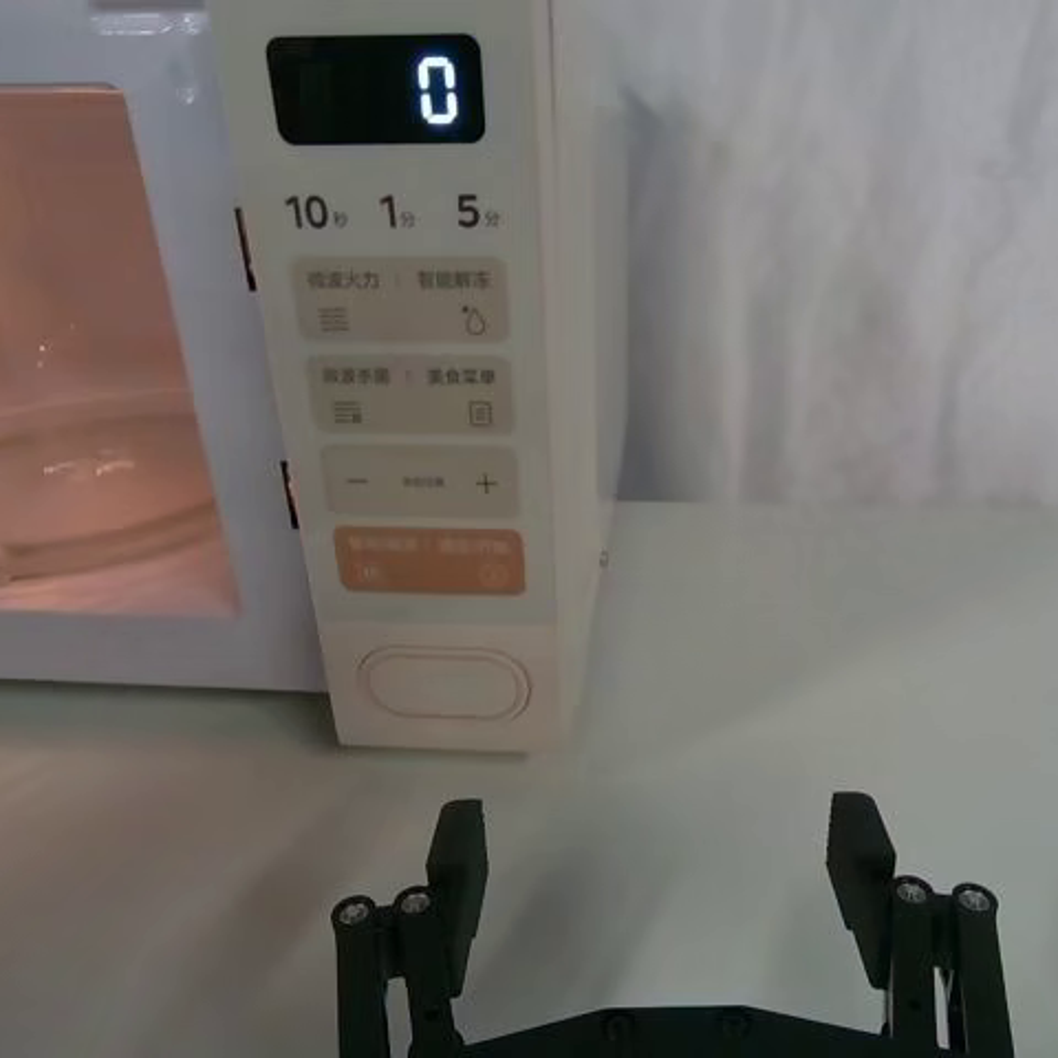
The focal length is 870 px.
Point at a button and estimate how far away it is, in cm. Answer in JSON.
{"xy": [444, 686], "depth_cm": 29.0}
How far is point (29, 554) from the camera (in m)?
0.361
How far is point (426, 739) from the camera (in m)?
0.302
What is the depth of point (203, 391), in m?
0.253
